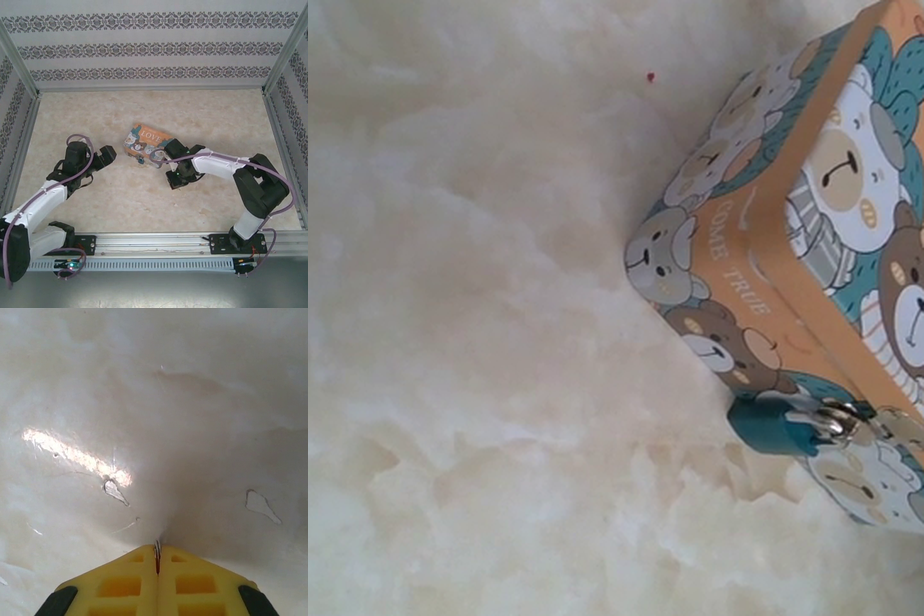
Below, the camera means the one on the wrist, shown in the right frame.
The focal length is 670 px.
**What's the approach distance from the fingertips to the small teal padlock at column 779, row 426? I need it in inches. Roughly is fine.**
5 in

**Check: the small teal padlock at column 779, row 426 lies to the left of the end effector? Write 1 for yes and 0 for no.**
0

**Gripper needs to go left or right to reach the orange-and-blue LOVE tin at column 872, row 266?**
right

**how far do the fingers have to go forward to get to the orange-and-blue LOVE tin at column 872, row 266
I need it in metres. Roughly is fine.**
0.10 m

